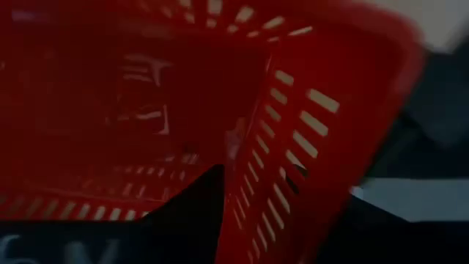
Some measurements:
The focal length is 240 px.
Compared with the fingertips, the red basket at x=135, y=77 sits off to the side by 0.062 metres to the left.
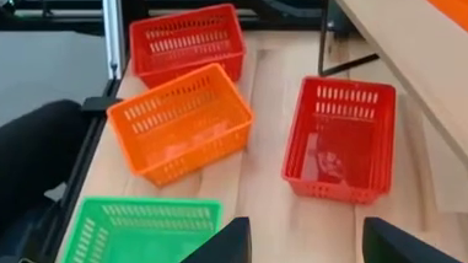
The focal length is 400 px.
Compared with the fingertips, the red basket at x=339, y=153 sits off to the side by 0.067 metres to the right.
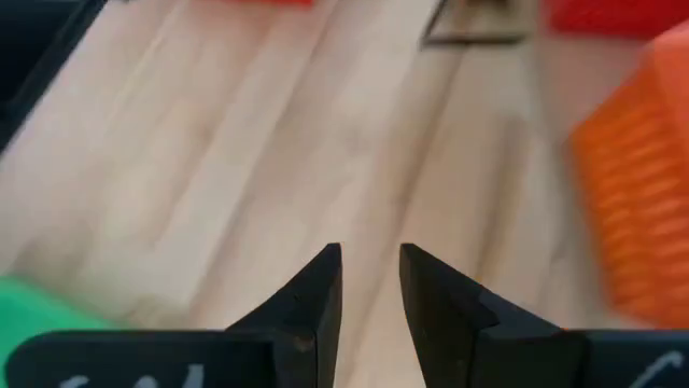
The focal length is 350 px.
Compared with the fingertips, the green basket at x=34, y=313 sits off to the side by 0.245 metres to the left.
